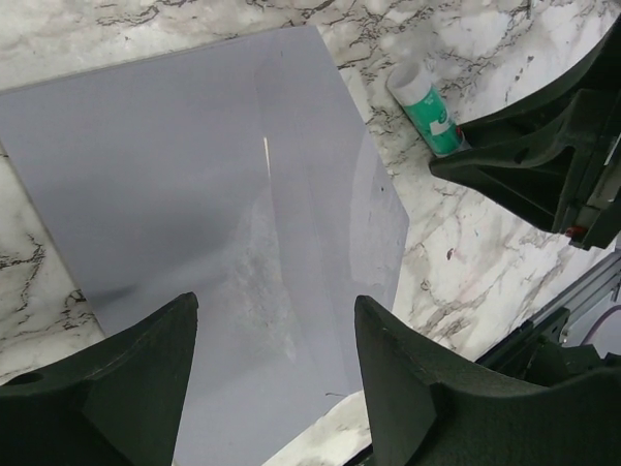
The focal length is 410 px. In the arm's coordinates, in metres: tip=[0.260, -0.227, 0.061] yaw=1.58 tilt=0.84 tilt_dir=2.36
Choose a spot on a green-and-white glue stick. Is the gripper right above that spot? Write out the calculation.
Green-and-white glue stick: at (410, 87)
Where the gripper would land: (216, 270)
Gap right in the image ≈ 0.109 m
Gap up in the image ≈ 0.081 m
Image right, in the arm's axes = (cos(yaw), sin(yaw)) = (cos(1.58), sin(1.58)) = (-0.009, 1.000)
Image up, in the arm's axes = (-sin(yaw), cos(yaw)) = (-1.000, -0.009)
Move = gap right · image right + gap up · image up = 0.109 · (-0.009, 1.000) + 0.081 · (-1.000, -0.009) = (-0.082, 0.108) m
New position = tip + move = (0.260, -0.227) + (-0.082, 0.108) = (0.178, -0.119) m
Length of the move = √((-0.082)² + 0.108²) = 0.136 m
Lined up (within 0.02 m)? 0.136 ≥ 0.02, so no
